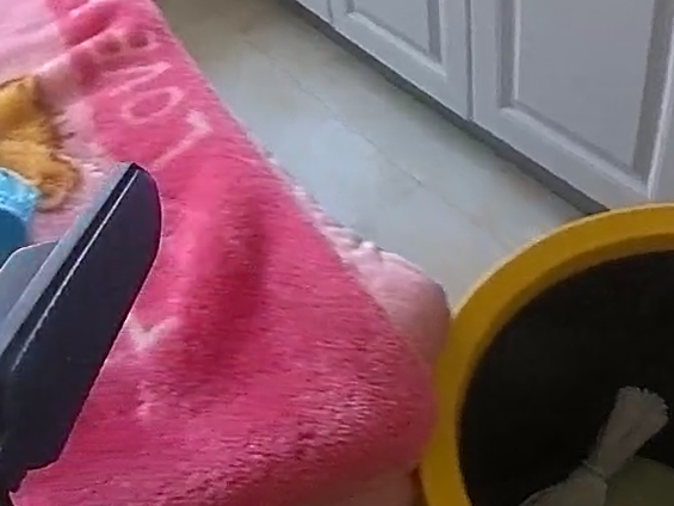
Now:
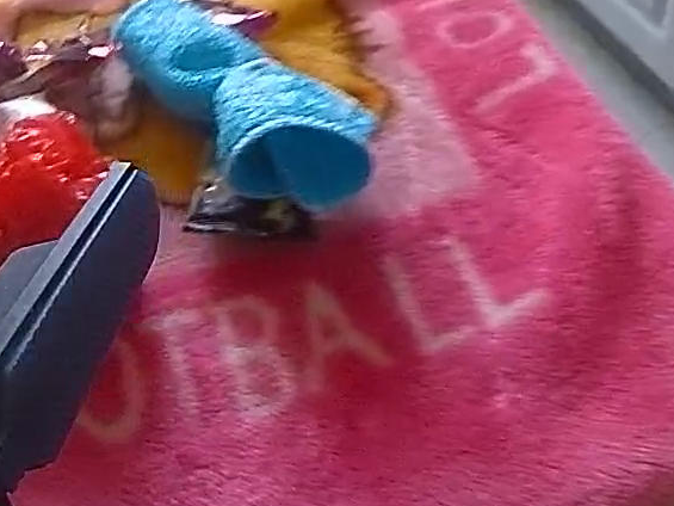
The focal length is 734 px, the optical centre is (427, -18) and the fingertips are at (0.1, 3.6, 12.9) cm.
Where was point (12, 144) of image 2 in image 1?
out of view
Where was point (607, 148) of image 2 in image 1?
[240, 191]
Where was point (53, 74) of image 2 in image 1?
out of view
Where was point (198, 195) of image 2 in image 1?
out of view
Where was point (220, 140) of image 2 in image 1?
out of view
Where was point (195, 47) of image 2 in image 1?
out of view
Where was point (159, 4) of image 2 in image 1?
out of view
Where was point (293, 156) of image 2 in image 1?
out of view
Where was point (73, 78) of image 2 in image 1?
out of view
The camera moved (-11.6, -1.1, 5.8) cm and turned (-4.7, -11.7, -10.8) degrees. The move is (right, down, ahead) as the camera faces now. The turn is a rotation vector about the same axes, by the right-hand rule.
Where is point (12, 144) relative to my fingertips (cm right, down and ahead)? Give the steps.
In image 1: out of view, so can't triangulate
Depth ≈ 23.7 cm
Right of the camera ≈ -15.5 cm
Down from the camera ≈ 6.1 cm
Offset = (right, down, depth) − fingertips = (-15.5, 6.1, 23.7) − (0.1, 3.6, 12.9) = (-15.6, 2.5, 10.8) cm
Between the fingers? no
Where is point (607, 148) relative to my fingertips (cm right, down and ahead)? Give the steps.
In image 1: (240, 191)
Lens distortion: too large to triangulate
Depth ≈ 31.3 cm
Right of the camera ≈ 8.0 cm
Down from the camera ≈ 7.4 cm
Offset = (right, down, depth) − fingertips = (8.0, 7.4, 31.3) − (0.1, 3.6, 12.9) = (7.9, 3.8, 18.4) cm
Between the fingers? no
